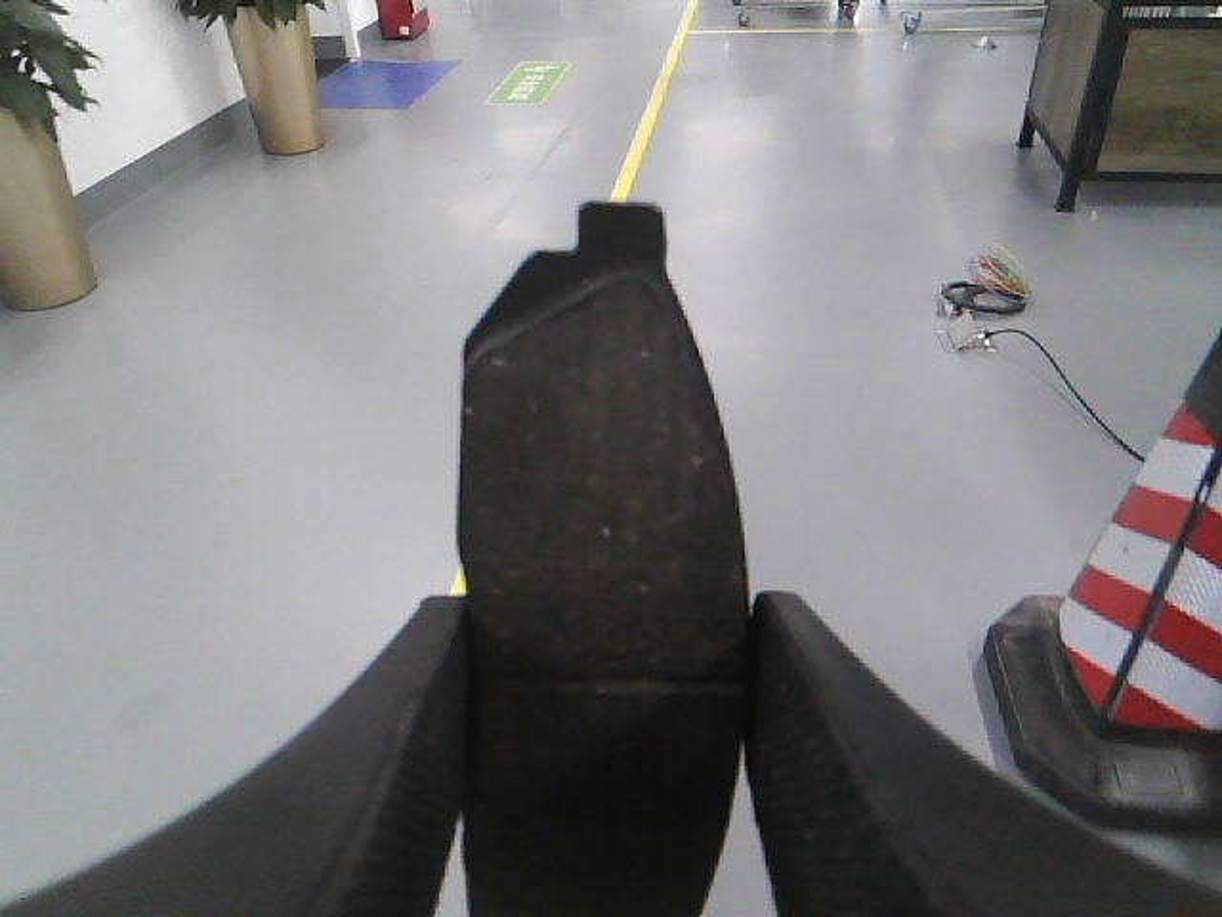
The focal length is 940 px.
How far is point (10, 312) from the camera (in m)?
2.61
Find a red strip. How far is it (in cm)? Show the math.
Position in the image: (1138, 707)
Opposite edges: (1120, 702), (1200, 729)
Size in the image = √((1200 - 1120)² + (729 - 702)²) = 84 px
Physical size ≈ 10.9 cm
Depth = focal length × physical size / size in the image = 940 × 10.9 / 84 = 122.0 cm
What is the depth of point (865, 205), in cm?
298.8
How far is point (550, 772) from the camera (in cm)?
11.9
